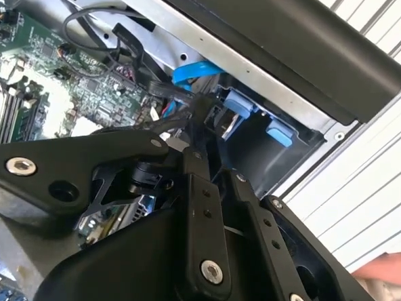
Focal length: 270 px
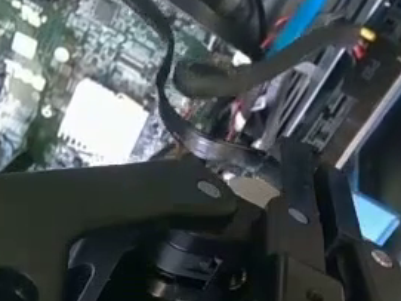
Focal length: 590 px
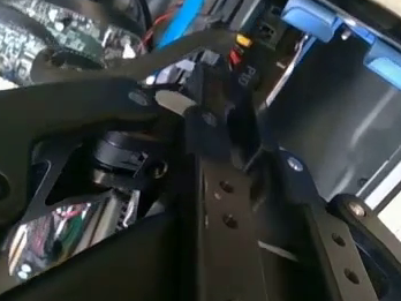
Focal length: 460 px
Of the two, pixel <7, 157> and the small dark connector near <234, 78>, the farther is the small dark connector near <234, 78>.
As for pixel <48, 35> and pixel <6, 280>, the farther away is pixel <48, 35>.
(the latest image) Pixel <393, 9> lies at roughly 0.122 m from the camera.
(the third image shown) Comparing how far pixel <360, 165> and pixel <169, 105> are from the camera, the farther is pixel <360, 165>.
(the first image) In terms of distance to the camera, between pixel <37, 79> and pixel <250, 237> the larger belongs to pixel <37, 79>.
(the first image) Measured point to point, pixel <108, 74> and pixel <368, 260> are 0.457 m apart.
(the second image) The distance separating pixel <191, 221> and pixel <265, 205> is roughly 0.025 m.
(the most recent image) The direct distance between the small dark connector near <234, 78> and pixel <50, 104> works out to 0.071 m.
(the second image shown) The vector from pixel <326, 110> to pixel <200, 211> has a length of 0.114 m.
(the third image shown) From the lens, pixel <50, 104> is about 0.094 m away.
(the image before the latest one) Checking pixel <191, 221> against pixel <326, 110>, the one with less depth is pixel <191, 221>.
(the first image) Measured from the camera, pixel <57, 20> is 0.288 m away.
